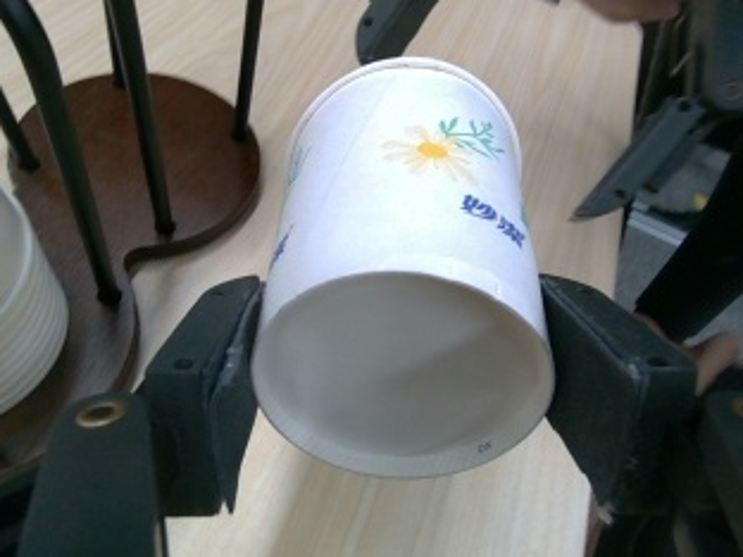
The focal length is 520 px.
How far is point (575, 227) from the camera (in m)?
0.28
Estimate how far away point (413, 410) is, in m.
0.09
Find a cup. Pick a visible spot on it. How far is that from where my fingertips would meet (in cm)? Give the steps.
Where the fingertips would meet: at (392, 315), depth ≈ 11.4 cm
Cup: at (401, 234), depth ≈ 7.5 cm
Ahead = object depth − fingertip depth = 7.5 − 11.4 = -3.9 cm
Right of the fingertips ≈ -0.2 cm
Down from the fingertips ≈ -1.4 cm
Distance = √(ahead² + right² + down²) = √((-3.9)² + (-0.2)² + (-1.4)²) = 4.1 cm
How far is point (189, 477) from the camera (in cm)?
7.1
